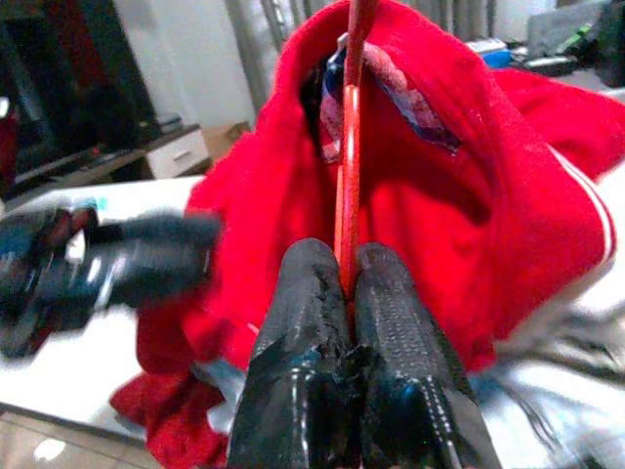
Along the camera's viewing axis, the surface at (435, 102) is 19.7 cm out.
The depth at the surface at (240, 191) is 20.1 cm.
Between the surface at (510, 318) and the surface at (447, 222), the one lying at greater depth is the surface at (447, 222).
Along the camera's viewing axis, the surface at (602, 344) is 20.9 cm out.
The surface at (457, 226) is at a depth of 21.6 cm.
Along the camera's viewing axis, the surface at (196, 396) is 35.3 cm out.
The 3D distance between the surface at (510, 318) and the surface at (240, 191) comes to 14.8 cm.
Between the surface at (196, 396) and the surface at (435, 102), the distance is 31.4 cm.
